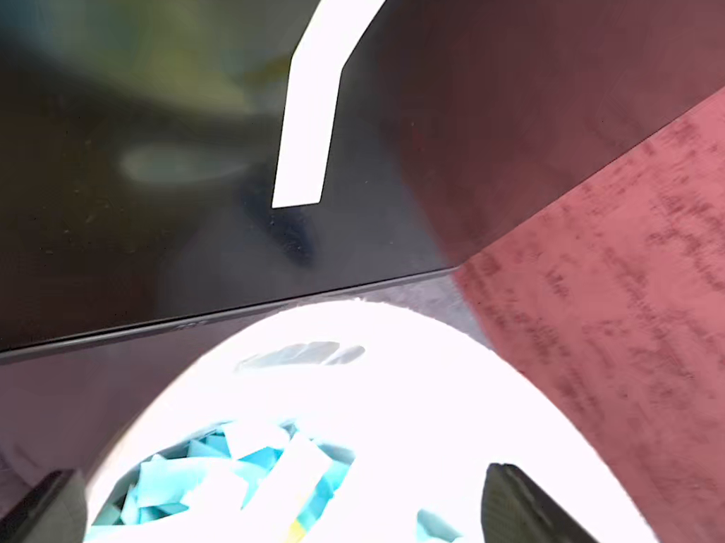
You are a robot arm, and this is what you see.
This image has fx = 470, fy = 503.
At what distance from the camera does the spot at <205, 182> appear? 0.156 metres.
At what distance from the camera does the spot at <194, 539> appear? 0.203 metres.
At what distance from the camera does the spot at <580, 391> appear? 0.766 metres.
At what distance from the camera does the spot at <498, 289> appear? 0.830 metres.
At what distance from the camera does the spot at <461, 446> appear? 0.269 metres.
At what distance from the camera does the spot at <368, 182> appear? 0.220 metres.
